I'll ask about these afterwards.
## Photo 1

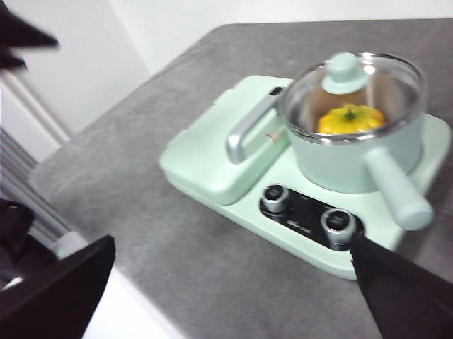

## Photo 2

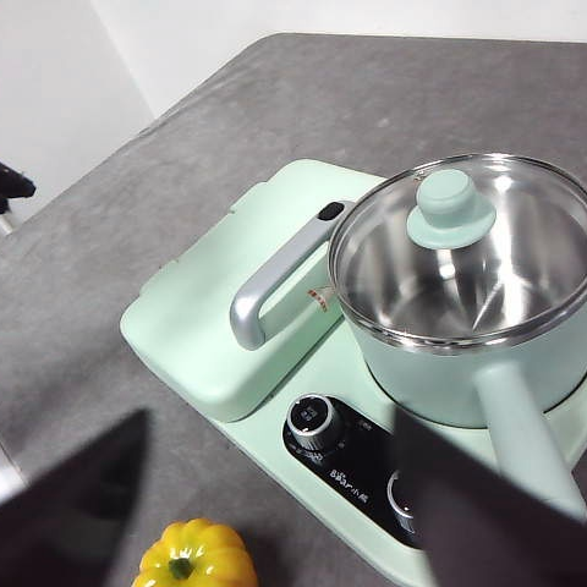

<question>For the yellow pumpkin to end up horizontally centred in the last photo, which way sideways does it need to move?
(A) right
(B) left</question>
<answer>A</answer>
